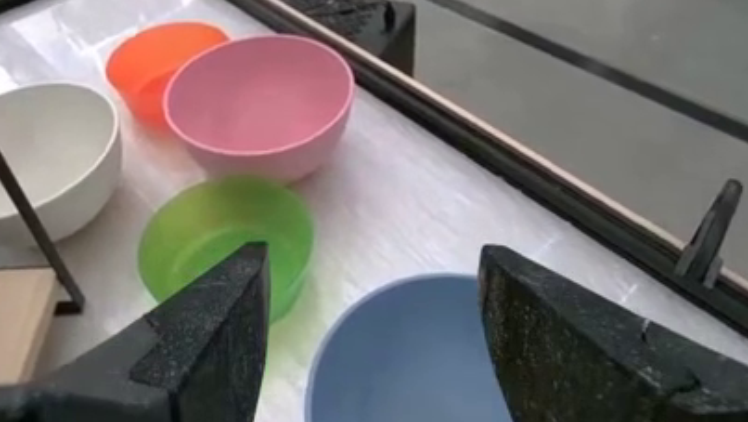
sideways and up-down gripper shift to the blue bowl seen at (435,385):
right: 0.053 m, down: 0.183 m
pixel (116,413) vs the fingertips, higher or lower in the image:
lower
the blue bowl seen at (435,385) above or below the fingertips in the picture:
below
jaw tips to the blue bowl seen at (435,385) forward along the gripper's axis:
0.184 m
